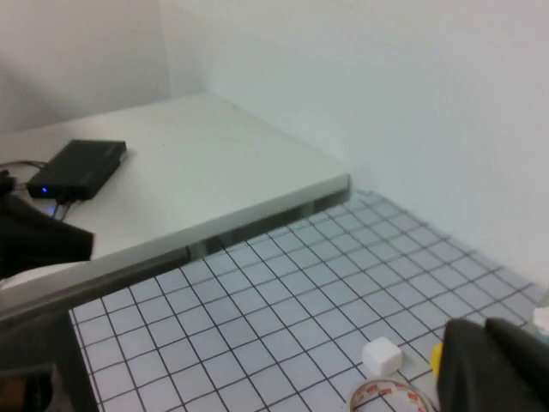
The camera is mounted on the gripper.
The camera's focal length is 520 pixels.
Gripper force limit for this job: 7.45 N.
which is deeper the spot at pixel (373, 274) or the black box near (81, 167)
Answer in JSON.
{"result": "black box near (81, 167)"}
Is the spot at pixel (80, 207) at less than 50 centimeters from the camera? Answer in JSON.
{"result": false}
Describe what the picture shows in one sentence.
A tilted view shows a white tabletop with a black box-shaped device on it, next to a lower surface with a white grid pattern holding a small white block, something yellow and a round object with a red and pale rim, with dark blurry gripper parts at the edges.
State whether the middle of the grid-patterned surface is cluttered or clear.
Mostly clear
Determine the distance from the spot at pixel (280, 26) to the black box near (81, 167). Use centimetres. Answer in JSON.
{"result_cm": 48.5}
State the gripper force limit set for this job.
7.45 N
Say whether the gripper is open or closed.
The gripper looks open, with its dark parts far apart at opposite edges of the view.
